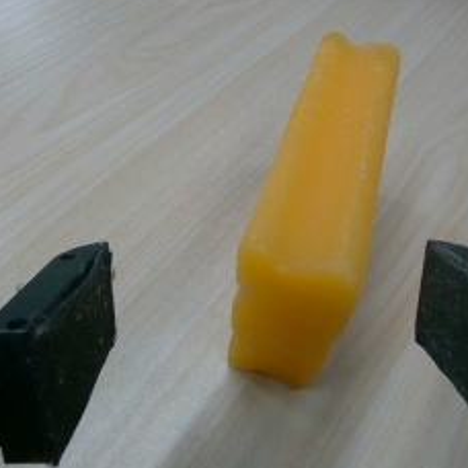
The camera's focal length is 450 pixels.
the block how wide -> 1.3 in
